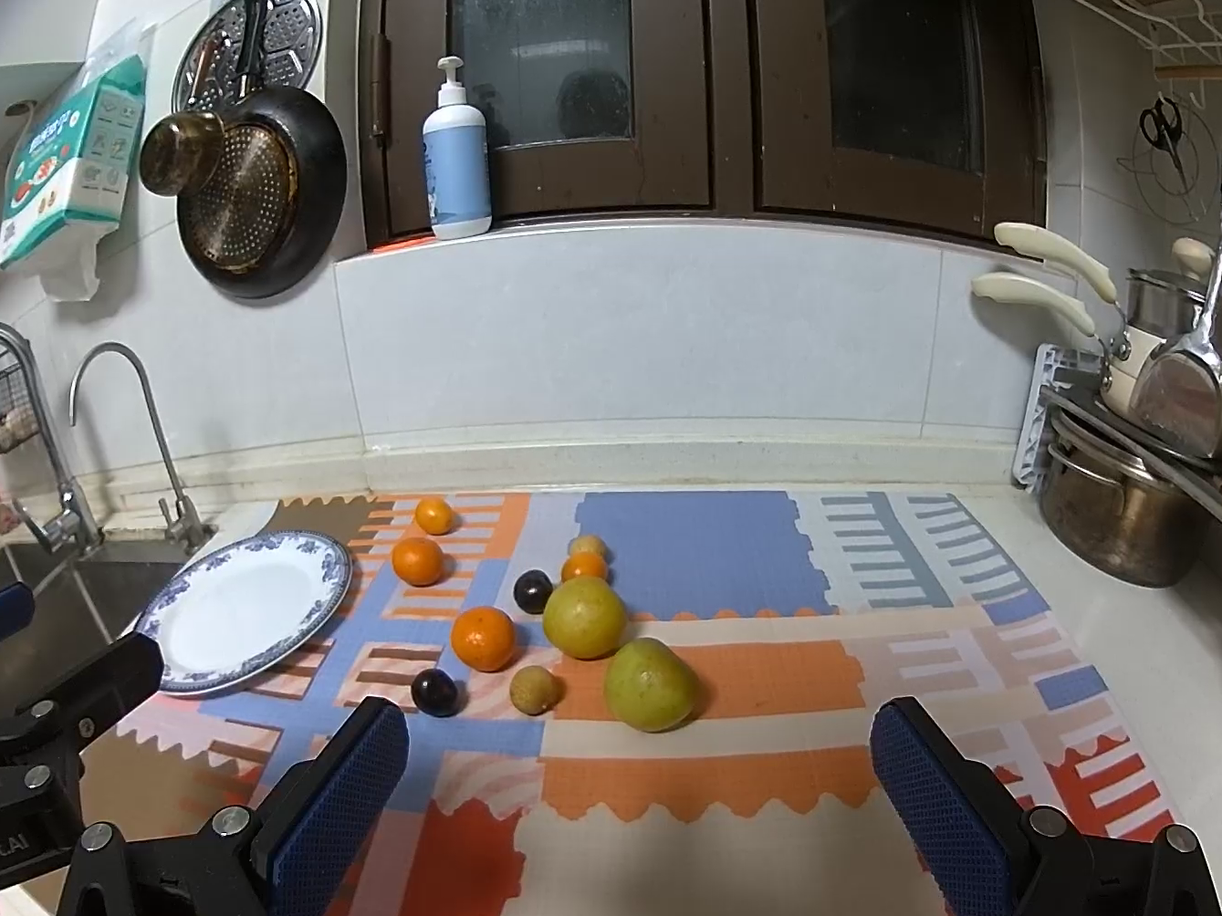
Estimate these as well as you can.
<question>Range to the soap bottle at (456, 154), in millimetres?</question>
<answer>403 millimetres</answer>
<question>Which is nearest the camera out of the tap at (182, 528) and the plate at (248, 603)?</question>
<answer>the plate</answer>
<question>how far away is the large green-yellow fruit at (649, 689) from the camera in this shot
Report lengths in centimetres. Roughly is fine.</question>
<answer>27 centimetres</answer>
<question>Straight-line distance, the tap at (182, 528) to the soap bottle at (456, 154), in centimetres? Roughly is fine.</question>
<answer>48 centimetres</answer>
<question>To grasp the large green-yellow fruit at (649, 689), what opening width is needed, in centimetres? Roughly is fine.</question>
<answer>5 centimetres</answer>
